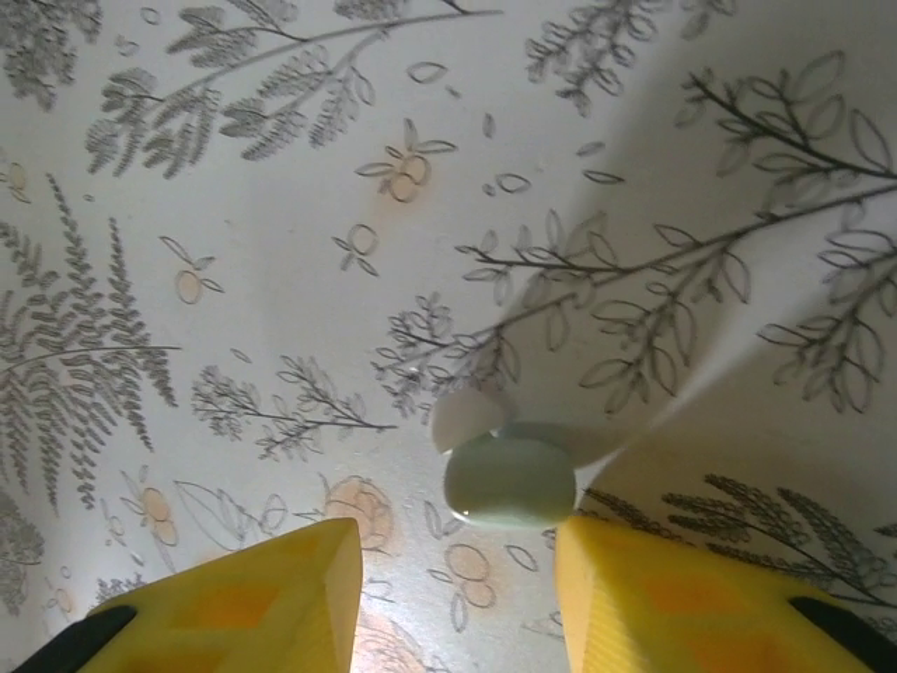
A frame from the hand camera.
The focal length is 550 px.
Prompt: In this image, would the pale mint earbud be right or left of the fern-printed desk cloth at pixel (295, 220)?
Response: Right

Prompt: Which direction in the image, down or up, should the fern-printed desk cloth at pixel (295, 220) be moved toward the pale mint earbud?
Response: Down

